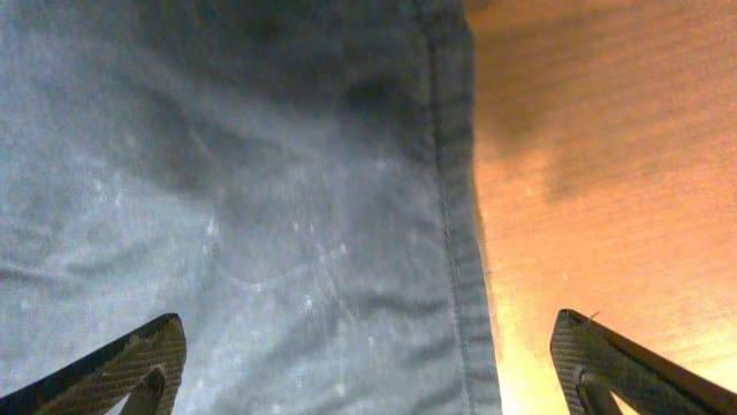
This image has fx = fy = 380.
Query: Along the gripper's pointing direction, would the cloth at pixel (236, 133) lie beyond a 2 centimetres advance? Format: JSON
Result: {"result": true}
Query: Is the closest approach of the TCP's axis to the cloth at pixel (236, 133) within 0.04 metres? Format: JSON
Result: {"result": false}
